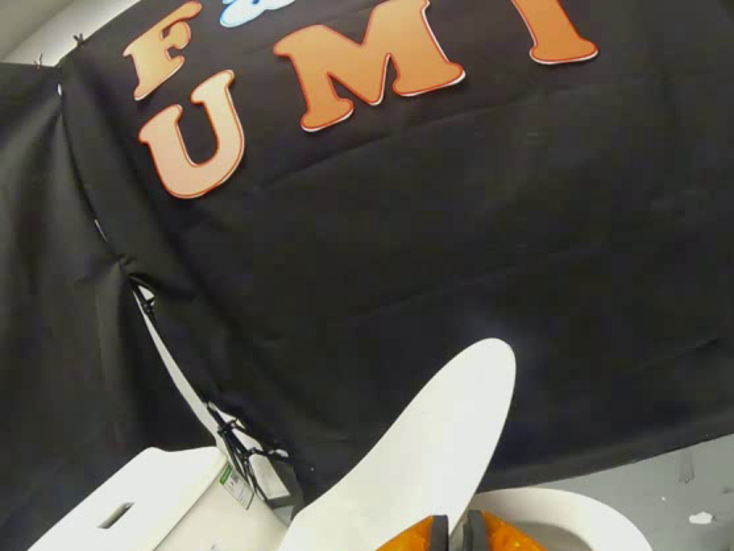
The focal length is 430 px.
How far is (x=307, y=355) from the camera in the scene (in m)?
1.134

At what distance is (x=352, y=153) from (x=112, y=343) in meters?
0.922

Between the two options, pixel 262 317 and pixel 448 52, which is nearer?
pixel 448 52

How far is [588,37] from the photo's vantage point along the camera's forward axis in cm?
71.3

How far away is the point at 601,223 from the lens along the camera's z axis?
0.816 metres

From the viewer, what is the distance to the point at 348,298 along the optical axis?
104.0 centimetres

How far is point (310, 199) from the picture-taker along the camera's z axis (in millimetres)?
993

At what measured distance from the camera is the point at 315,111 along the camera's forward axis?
92.2 cm

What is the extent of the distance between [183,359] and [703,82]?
1.745 meters

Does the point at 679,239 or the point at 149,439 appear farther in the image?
the point at 149,439

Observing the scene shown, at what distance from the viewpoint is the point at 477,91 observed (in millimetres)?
818

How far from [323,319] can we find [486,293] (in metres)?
0.418

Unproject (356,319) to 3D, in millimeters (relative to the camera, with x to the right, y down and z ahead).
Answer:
(-27, 124, 1052)

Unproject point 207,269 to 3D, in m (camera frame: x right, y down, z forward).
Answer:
(-0.452, -0.032, 1.140)

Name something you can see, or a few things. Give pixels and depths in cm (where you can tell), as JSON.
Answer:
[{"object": "toilet bowl", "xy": [621, 545]}, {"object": "toilet lid", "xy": [417, 465]}, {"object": "white toilet tank", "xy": [127, 545]}, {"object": "grey floor", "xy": [693, 487]}, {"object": "black cloth wall", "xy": [522, 222], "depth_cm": 86.7}]

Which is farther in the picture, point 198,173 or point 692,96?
point 198,173

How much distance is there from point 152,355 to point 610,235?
1365 mm

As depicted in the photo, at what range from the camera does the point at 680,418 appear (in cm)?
85.1
